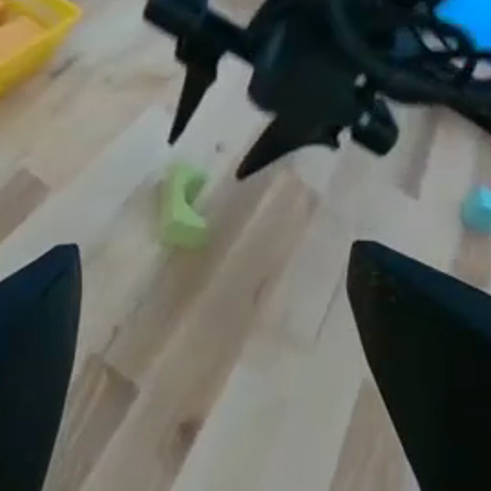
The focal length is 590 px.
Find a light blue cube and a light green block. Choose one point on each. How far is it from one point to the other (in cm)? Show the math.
Light blue cube: at (486, 210), depth ≈ 58.4 cm
Light green block: at (181, 223), depth ≈ 44.0 cm
Offset across the image ≈ 30.8 cm
Depth offset = 58.4 − 44.0 = 14.4 cm
Total distance = √(offset across the image² + depth offset²) = √(30.8² + 14.4²) = 34.0 cm
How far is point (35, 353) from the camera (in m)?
0.079
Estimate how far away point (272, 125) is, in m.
0.414
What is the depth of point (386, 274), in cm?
9.1
